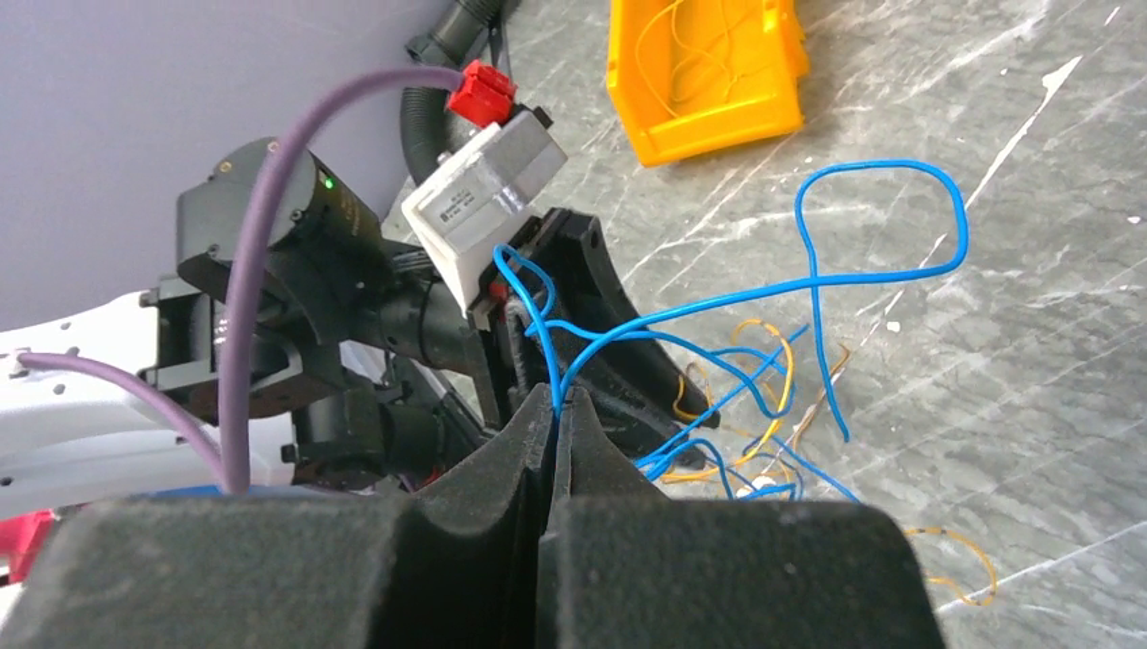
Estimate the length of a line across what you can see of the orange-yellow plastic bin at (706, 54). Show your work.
Real span ~ 12.6 cm
Edges: (607, 83), (796, 83)
Span in pixels = 796 - 607 = 189 px
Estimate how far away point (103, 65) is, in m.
0.49
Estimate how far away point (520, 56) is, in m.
0.60
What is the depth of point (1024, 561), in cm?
29.5
